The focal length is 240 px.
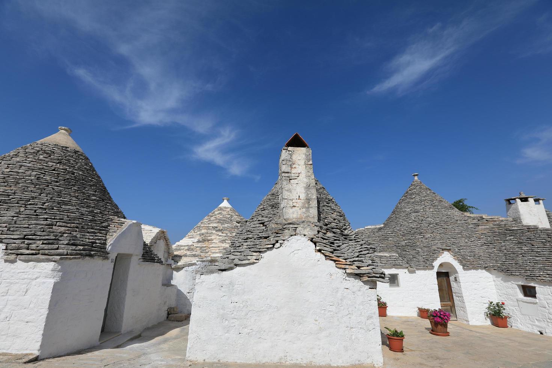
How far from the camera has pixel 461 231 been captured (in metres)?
14.2

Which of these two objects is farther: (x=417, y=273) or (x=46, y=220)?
(x=417, y=273)

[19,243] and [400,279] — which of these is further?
[400,279]

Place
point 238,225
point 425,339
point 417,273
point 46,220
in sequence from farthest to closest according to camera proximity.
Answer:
1. point 238,225
2. point 417,273
3. point 425,339
4. point 46,220

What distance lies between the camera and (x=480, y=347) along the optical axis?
8078 millimetres

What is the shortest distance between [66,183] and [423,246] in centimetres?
1670

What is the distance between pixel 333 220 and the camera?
7637mm

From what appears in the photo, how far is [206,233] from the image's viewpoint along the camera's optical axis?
1625 cm

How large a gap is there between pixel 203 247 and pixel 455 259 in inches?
553

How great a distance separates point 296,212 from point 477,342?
334 inches

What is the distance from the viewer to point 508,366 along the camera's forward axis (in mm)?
6535

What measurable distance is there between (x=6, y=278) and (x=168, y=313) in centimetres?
691

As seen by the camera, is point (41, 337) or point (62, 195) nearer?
point (41, 337)

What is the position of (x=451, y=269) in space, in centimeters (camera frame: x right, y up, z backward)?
(937, -458, -1305)

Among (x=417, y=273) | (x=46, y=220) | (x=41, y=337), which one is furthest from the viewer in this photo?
(x=417, y=273)

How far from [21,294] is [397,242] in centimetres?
1652

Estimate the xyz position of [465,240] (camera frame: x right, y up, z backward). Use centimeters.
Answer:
(1050, -311, -1356)

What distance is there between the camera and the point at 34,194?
7.18 metres

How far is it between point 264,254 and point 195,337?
2.36 meters

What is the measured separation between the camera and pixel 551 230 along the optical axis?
11711 mm

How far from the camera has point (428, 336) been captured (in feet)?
30.0

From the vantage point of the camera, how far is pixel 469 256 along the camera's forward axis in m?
12.6

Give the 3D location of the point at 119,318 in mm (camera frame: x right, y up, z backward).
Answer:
(-5163, -4433, -8055)
